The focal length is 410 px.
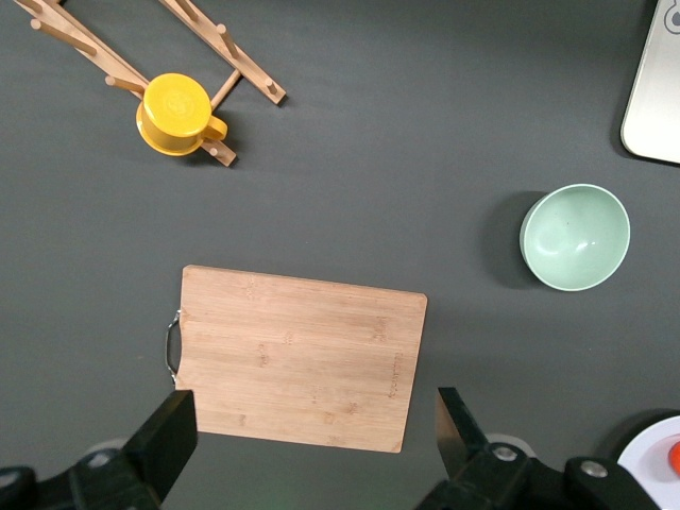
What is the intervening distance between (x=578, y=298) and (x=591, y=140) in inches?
8.51

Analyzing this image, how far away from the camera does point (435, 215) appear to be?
0.558 meters

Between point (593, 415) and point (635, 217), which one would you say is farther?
point (593, 415)

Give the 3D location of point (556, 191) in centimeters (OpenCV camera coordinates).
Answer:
(26.3, -8.4, 50.5)

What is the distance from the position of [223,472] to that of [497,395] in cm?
42.3

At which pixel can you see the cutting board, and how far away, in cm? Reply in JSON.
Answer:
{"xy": [298, 355], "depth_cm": 57.2}

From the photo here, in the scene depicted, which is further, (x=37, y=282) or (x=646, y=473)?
(x=646, y=473)

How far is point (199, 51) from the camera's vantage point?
20.44 inches

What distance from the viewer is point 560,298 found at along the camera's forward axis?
1.902 ft

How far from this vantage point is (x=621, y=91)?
0.537 metres

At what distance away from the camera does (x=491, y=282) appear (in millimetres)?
574

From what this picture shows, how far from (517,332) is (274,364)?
13.72 inches

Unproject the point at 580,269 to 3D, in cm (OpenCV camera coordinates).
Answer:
(31.7, 1.3, 54.7)

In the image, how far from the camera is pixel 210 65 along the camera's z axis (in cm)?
52.2

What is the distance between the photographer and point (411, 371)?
0.577 m

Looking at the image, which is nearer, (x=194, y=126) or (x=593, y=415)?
(x=194, y=126)

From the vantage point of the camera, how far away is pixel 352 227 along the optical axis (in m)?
0.558

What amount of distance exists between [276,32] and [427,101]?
21.1 centimetres
